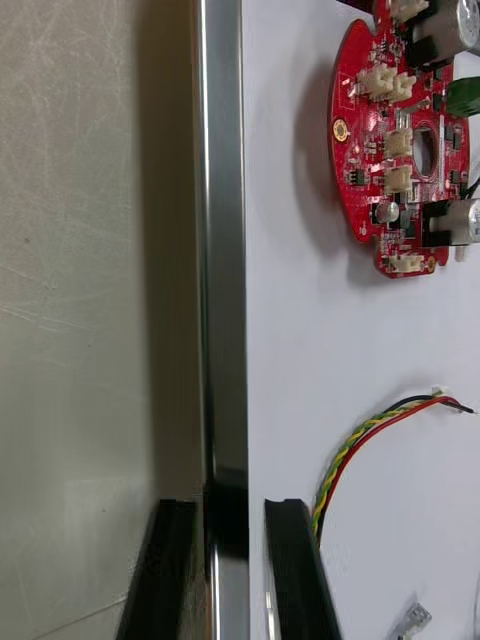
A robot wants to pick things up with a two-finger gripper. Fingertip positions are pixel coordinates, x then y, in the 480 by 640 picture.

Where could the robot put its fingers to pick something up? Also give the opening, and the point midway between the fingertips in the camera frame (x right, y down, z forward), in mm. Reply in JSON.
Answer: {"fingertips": [[337, 80], [414, 98]], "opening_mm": 37, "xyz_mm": [46, -71, 121]}

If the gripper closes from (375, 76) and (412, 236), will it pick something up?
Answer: No

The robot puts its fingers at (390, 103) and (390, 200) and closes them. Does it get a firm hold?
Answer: No

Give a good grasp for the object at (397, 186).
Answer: [[364, 162], [415, 163]]

